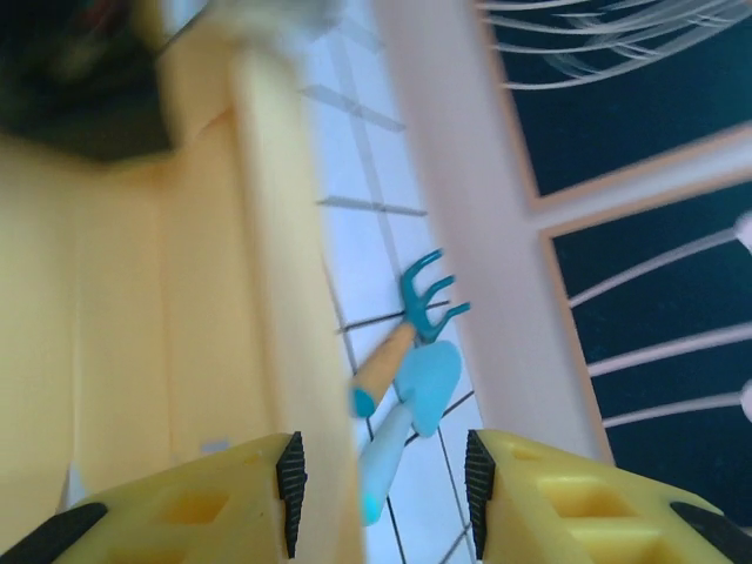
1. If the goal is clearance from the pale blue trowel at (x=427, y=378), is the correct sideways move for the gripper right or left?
left
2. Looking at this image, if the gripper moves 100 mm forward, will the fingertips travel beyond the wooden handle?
no
